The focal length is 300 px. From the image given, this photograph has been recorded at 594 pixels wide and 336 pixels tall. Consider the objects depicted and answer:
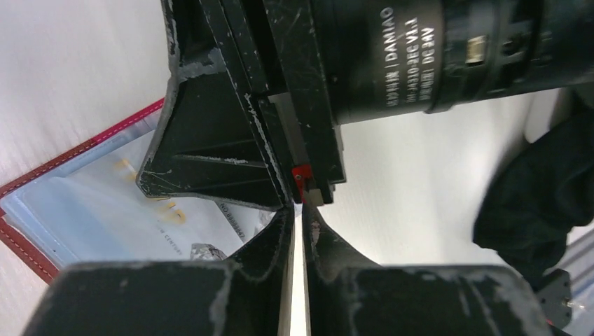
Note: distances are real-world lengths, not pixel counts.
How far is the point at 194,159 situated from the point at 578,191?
1.099 feet

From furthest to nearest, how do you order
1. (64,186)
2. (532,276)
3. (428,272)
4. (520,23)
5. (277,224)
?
(532,276) > (64,186) > (277,224) > (520,23) > (428,272)

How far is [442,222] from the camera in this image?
261 mm

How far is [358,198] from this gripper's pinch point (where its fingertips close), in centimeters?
8.7

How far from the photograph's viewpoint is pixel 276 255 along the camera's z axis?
81 mm

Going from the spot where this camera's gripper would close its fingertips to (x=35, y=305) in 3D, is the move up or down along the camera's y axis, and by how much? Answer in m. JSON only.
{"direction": "down", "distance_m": 0.052}

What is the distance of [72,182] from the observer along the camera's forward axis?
154mm

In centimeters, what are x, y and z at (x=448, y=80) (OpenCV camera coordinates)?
(4.3, -2.6, 8.7)

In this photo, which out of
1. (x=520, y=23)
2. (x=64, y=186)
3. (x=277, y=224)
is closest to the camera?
(x=520, y=23)

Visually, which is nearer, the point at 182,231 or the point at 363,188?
the point at 182,231

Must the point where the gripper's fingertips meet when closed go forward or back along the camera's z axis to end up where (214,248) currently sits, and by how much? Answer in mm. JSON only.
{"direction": "forward", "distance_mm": 31}

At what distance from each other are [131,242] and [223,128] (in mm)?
98

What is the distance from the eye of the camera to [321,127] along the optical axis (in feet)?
0.291

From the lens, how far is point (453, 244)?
26.9 cm

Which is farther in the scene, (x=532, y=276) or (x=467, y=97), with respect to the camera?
(x=532, y=276)

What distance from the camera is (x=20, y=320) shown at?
0.153m

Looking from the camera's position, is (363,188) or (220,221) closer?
(220,221)

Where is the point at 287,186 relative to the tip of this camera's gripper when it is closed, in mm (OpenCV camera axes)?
(-3, -12, -35)

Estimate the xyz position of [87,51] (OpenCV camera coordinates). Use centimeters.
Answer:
(-10.7, -5.9, 15.0)

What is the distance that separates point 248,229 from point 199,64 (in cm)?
11.9

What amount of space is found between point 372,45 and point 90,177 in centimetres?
15.4

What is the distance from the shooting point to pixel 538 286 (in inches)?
12.55

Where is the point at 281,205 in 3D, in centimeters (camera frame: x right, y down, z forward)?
(-0.8, 1.5, 12.4)

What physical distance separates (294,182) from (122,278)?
82 millimetres

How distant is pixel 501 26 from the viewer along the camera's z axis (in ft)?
0.256

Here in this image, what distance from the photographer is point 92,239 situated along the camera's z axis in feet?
0.522

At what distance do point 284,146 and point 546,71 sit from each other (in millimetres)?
80
